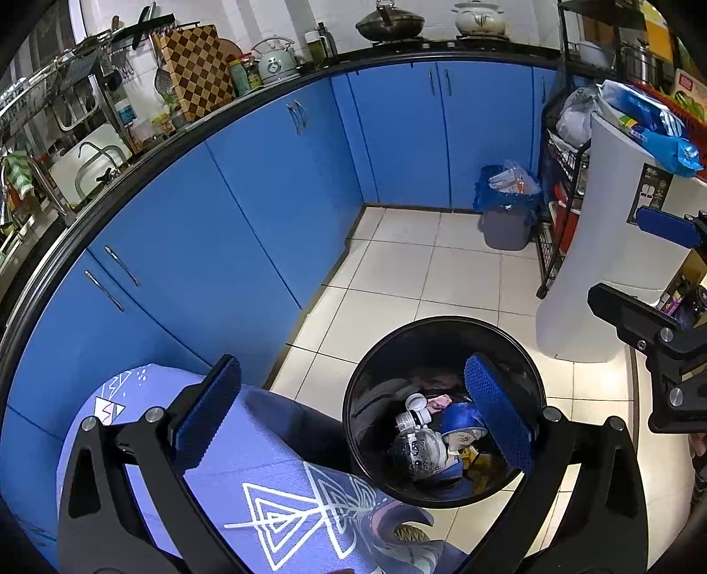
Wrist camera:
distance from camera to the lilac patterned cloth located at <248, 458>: 19 cm.
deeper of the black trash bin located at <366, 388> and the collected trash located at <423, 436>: The collected trash.
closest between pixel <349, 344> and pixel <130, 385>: Pixel <130, 385>.
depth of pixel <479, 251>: 108 cm.
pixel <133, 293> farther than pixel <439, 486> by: 8 cm.
